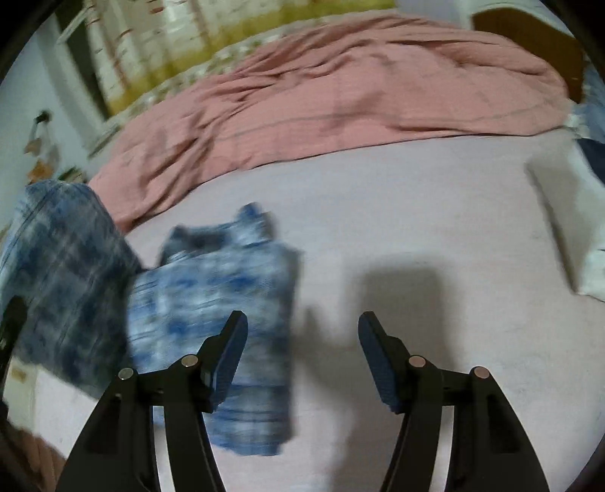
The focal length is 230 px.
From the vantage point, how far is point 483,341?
134mm

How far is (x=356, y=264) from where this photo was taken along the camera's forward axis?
22.6 cm

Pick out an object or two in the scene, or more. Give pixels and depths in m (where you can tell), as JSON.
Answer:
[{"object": "rumpled pink blanket", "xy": [340, 95], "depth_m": 0.325}, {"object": "blue tie-dye garment", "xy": [189, 309]}, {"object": "pale pink bed sheet", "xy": [416, 227], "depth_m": 0.228}]

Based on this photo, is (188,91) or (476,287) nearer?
(476,287)

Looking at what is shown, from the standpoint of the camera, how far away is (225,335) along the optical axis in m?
0.091

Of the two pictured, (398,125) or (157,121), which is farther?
(157,121)

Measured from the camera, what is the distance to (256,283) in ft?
0.641

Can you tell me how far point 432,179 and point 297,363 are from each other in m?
0.276

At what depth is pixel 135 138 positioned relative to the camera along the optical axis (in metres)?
0.483

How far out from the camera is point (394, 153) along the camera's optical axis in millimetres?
322

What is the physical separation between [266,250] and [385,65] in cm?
38.8

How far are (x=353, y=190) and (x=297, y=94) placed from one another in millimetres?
236

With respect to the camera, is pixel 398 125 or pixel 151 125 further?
pixel 151 125

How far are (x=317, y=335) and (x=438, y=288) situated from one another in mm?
115

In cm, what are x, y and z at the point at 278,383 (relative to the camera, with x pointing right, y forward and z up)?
(-1.8, 16.1, -10.0)

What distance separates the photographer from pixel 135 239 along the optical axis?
45.8cm

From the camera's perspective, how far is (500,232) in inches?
7.26

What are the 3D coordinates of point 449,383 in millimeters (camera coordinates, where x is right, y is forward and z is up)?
(54, 63, -47)
